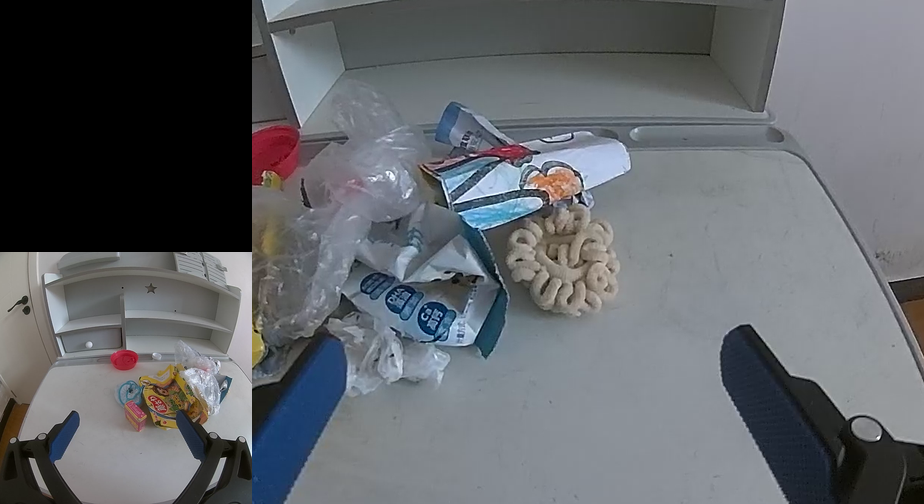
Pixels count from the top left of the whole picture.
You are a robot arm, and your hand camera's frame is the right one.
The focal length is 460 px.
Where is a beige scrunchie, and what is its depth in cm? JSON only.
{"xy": [566, 265], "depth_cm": 25.8}
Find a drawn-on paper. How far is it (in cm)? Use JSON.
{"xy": [532, 175], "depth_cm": 27.3}
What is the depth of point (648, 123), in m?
0.412
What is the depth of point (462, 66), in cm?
52.3
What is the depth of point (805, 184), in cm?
33.8
